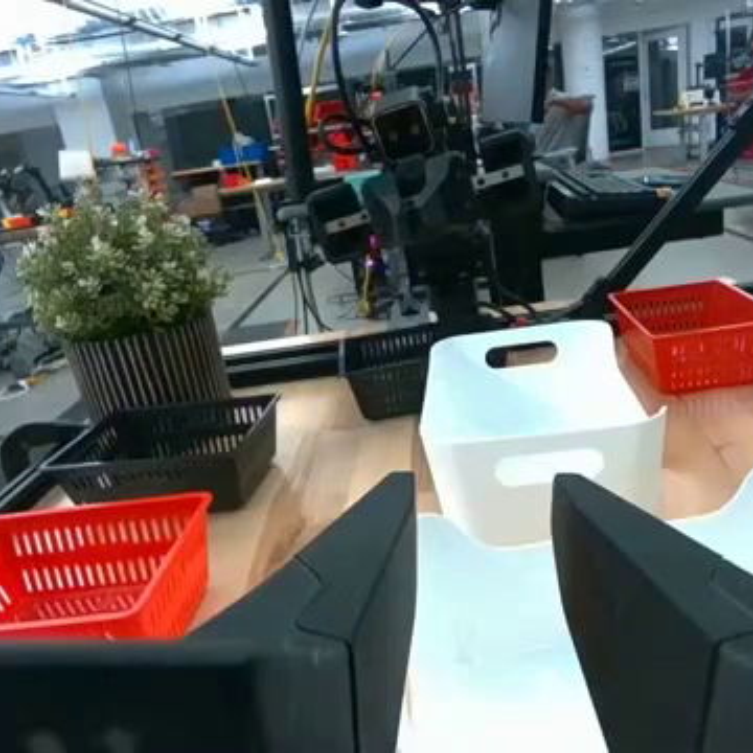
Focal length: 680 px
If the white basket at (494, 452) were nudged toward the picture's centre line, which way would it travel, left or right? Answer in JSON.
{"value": "left"}

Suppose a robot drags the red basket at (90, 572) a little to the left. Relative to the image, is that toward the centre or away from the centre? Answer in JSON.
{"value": "away from the centre"}

